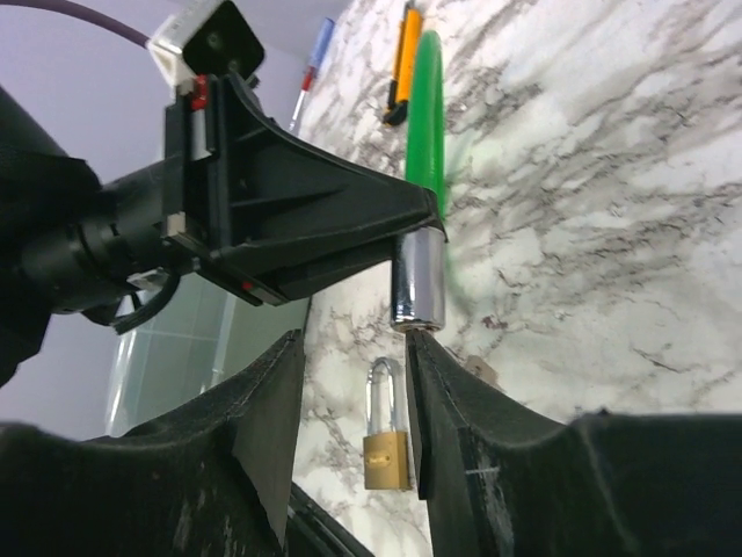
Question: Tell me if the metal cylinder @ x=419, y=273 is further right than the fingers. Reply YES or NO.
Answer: YES

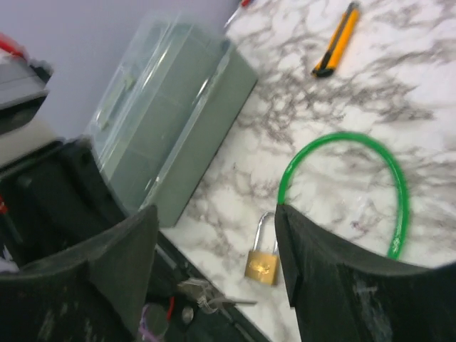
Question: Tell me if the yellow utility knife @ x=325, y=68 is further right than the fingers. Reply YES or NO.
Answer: YES

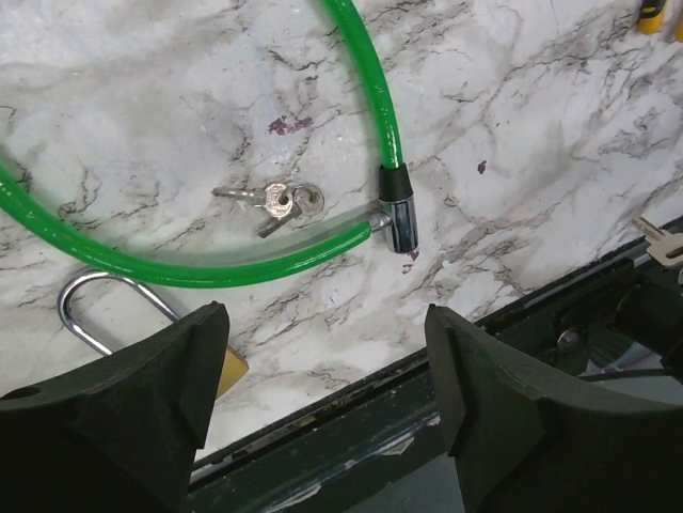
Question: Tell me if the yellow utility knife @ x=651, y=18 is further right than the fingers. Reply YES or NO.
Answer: YES

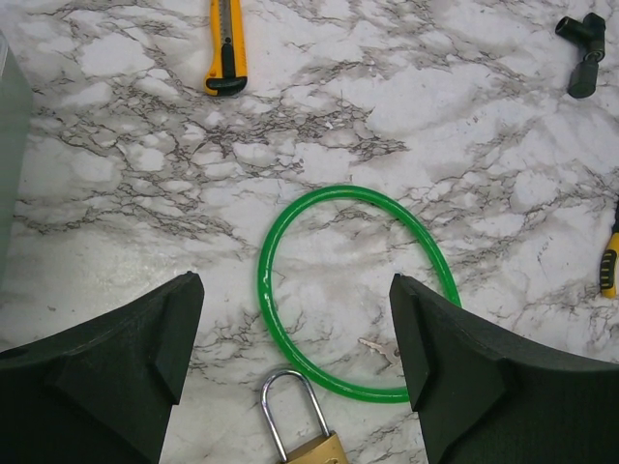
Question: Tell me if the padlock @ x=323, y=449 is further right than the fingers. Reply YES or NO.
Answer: YES

